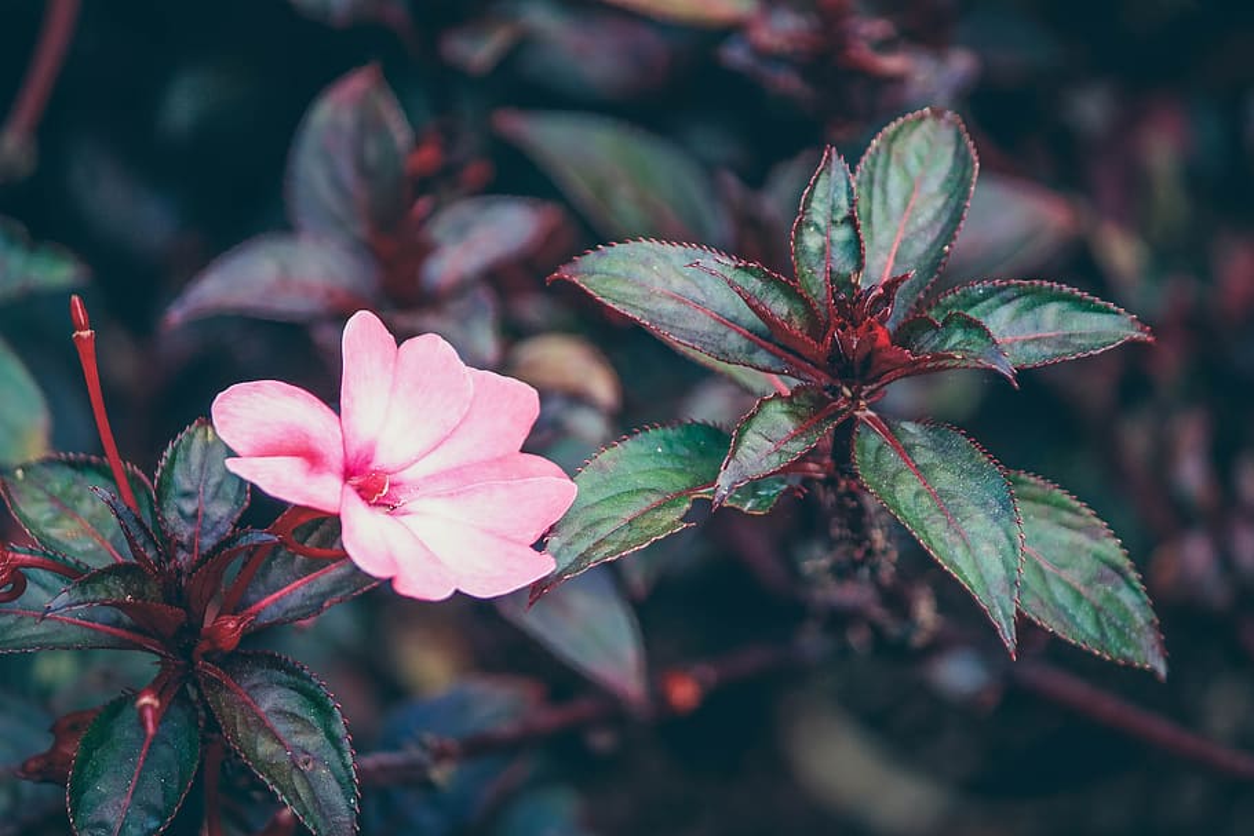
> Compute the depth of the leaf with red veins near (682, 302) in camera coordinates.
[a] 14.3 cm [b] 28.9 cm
b
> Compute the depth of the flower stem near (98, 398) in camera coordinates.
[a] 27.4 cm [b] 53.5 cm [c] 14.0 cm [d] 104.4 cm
a
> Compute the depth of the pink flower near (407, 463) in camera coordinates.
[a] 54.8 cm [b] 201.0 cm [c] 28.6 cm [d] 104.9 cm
c
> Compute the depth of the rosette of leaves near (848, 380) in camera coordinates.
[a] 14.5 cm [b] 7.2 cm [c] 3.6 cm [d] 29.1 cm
d
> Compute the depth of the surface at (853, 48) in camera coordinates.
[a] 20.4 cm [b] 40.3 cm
b
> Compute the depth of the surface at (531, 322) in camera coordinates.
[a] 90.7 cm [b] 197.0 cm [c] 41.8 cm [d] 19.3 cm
c
